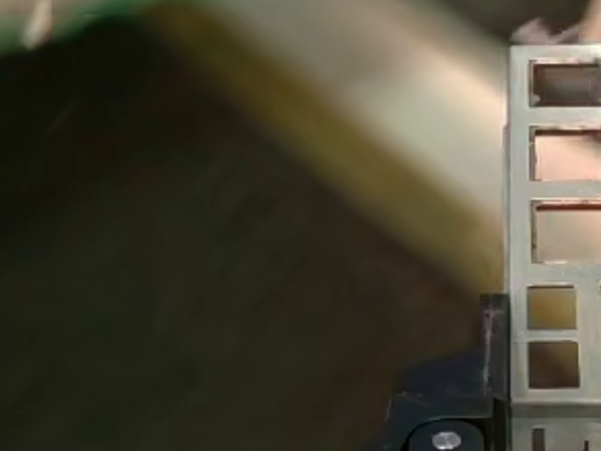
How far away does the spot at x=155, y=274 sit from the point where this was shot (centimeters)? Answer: 38.1 centimeters or so.
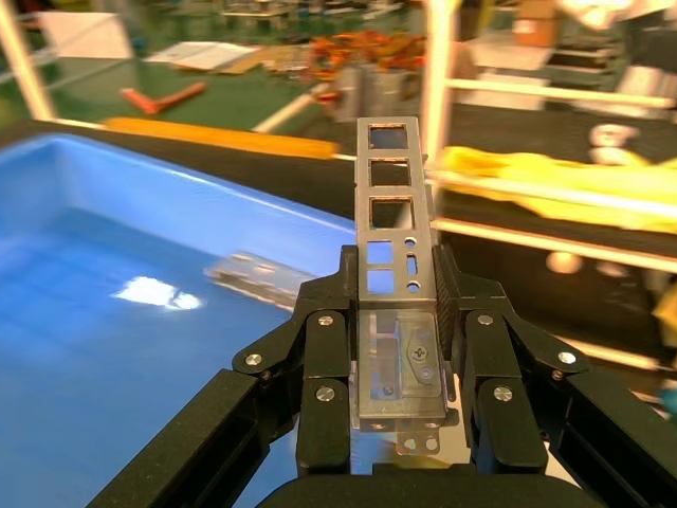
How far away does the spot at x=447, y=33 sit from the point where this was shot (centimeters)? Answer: 49.6 centimeters or so.
